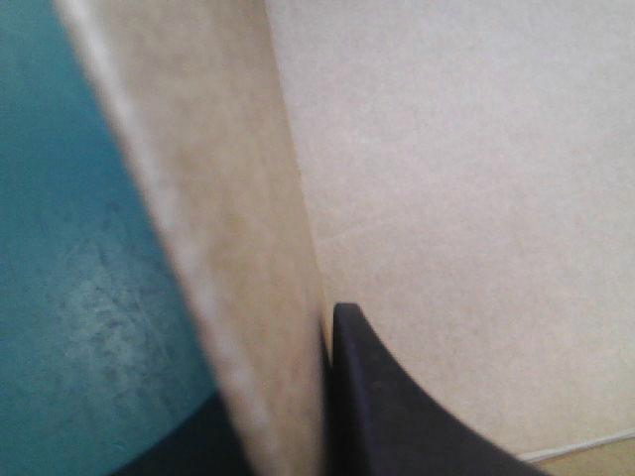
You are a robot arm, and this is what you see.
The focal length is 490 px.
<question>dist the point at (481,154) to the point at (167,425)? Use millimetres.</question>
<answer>roughly 158 millimeters</answer>
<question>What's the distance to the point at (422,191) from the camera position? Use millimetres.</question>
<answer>roughly 180 millimeters</answer>
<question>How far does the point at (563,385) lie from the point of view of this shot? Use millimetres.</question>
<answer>roughly 190 millimeters</answer>
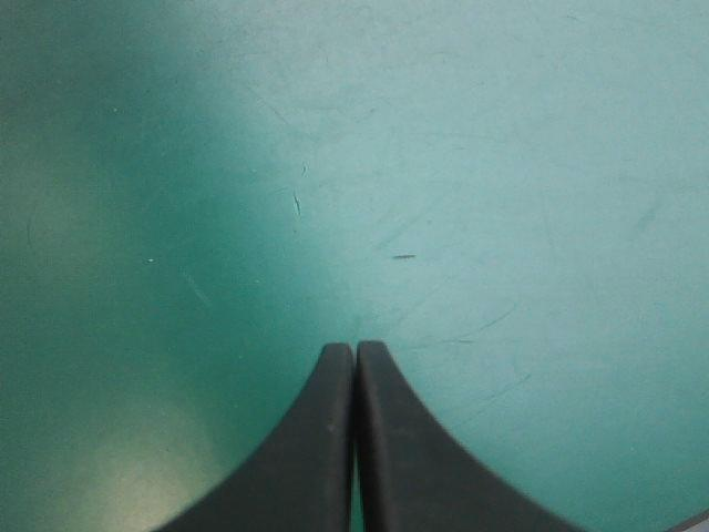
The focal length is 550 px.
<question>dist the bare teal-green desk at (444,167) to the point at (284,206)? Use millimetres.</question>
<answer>roughly 70 millimeters</answer>
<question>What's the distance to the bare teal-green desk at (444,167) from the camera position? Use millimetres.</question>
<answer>roughly 233 millimeters</answer>
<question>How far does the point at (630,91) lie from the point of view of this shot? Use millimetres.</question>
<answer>roughly 238 millimeters</answer>
